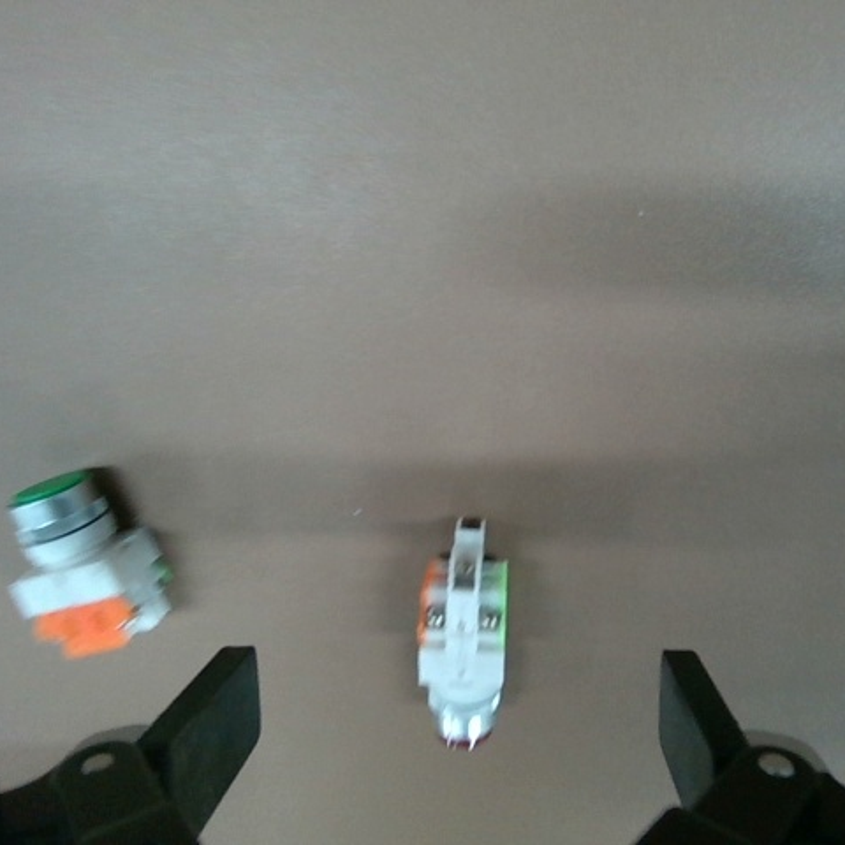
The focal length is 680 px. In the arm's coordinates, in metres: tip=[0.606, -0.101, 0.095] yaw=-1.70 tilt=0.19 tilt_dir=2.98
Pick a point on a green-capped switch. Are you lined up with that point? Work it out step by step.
Green-capped switch: pixel (83, 569)
Going straight down, the gripper lands at: (474, 537)
Gap right in the image ~ -0.138 m
Gap up in the image ~ -0.005 m
Image right, in the arm's axes = (cos(yaw), sin(yaw)) = (cos(-1.70), sin(-1.70)) = (-0.129, -0.992)
Image up, in the arm's axes = (-sin(yaw), cos(yaw)) = (0.992, -0.129)
Move = gap right * image right + gap up * image up = -0.138 * (-0.129, -0.992) + (-0.005) * (0.992, -0.129) = (0.013, 0.138) m
Goal = tip + move = (0.606, -0.101) + (0.013, 0.138) = (0.619, 0.037) m
Length of the move = sqrt(0.013**2 + 0.138**2) = 0.139 m
Lined up (within 0.02 m)? 0.139 >= 0.02, so no
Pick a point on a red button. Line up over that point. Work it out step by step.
Red button: pixel (462, 632)
Going straight down, the gripper lands at: (474, 537)
Gap right in the image ~ -0.005 m
Gap up in the image ~ -0.027 m
Image right, in the arm's axes = (cos(yaw), sin(yaw)) = (cos(-1.70), sin(-1.70)) = (-0.129, -0.992)
Image up, in the arm's axes = (-sin(yaw), cos(yaw)) = (0.992, -0.129)
Move = gap right * image right + gap up * image up = -0.005 * (-0.129, -0.992) + (-0.027) * (0.992, -0.129) = (-0.026, 0.008) m
Goal = tip + move = (0.606, -0.101) + (-0.026, 0.008) = (0.580, -0.093) m
Length of the move = sqrt((-0.026)**2 + 0.008**2) = 0.027 m
Already lined up (within 0.02 m)? 0.027 >= 0.02, so no
